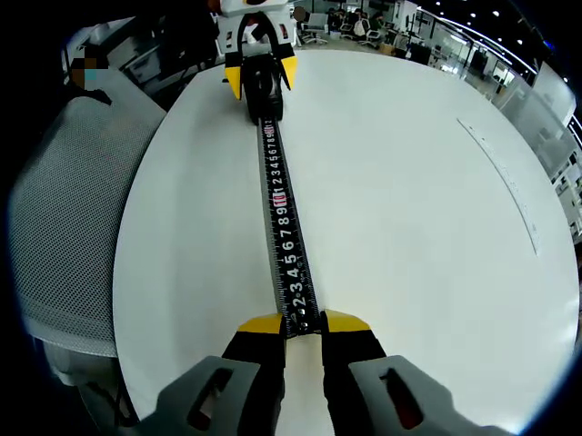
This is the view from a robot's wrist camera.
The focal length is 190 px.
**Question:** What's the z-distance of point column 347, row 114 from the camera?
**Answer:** 0.229 m.

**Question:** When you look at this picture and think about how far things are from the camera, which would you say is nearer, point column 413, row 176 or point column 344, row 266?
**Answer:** Point column 344, row 266.

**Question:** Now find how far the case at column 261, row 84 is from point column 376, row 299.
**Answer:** 0.248 m.

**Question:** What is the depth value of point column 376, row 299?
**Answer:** 0.129 m.

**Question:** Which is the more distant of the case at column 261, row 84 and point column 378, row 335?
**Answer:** The case at column 261, row 84.

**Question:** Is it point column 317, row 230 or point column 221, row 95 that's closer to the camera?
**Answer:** Point column 317, row 230.

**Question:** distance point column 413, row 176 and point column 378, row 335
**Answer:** 0.162 m.

